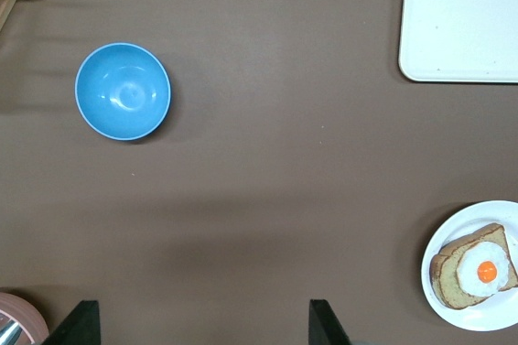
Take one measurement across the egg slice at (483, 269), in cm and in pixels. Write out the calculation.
Actual size ≈ 8.5 cm
Endpoints: (483, 242), (483, 296)
Size in the image = 296 - 242 = 54 px
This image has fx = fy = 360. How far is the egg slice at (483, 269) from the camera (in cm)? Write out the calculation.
Depth = focal length * actual size / size in the image = 360 * 8.5 / 54 = 56.7 cm
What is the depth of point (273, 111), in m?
0.551
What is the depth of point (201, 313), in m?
0.594
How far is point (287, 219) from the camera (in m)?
0.575
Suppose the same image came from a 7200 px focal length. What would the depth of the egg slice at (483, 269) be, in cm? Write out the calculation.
Depth = focal length * actual size / size in the image = 7200 * 8.5 / 54 = 1133.3 cm
